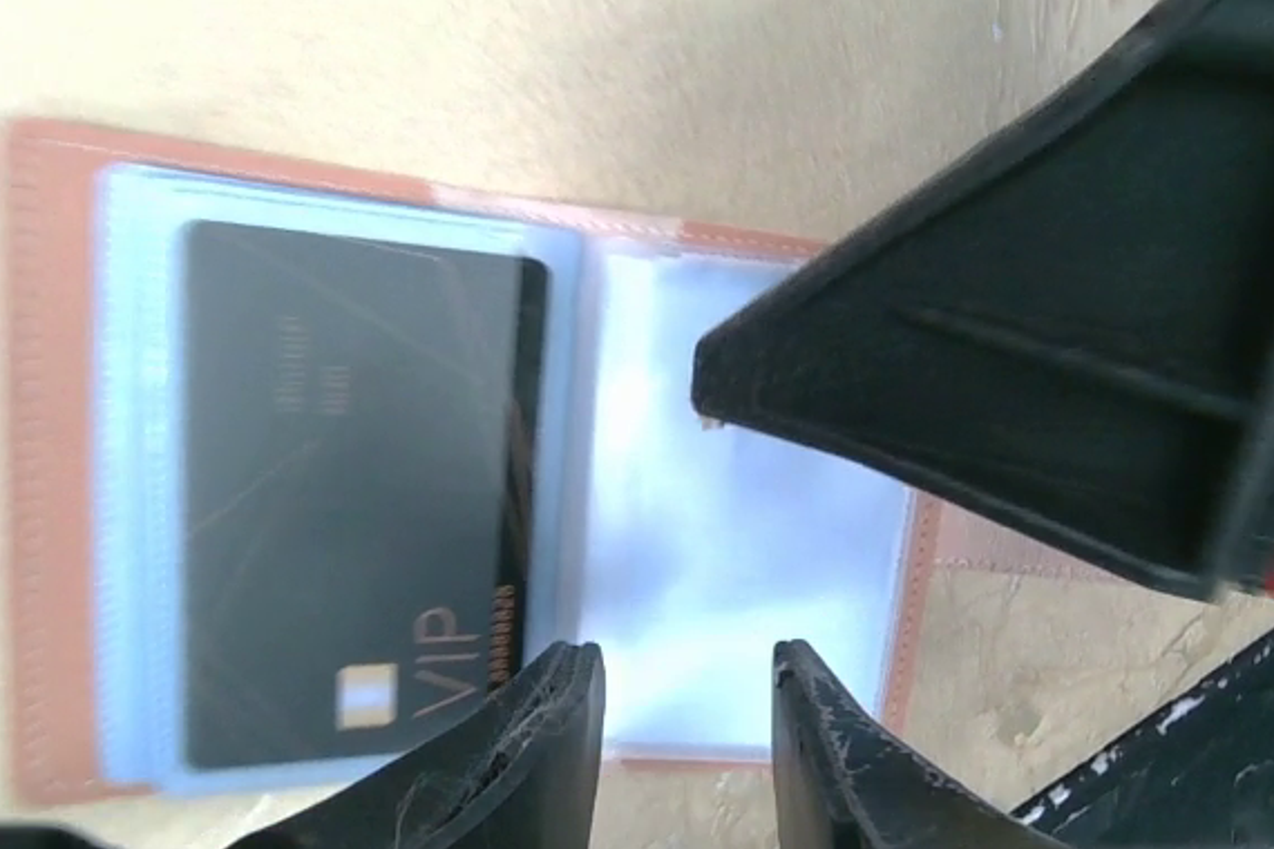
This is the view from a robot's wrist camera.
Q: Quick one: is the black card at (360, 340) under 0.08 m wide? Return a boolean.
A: true
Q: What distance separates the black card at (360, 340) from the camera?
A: Around 15.5 cm.
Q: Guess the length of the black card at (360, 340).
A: About 8.8 cm.
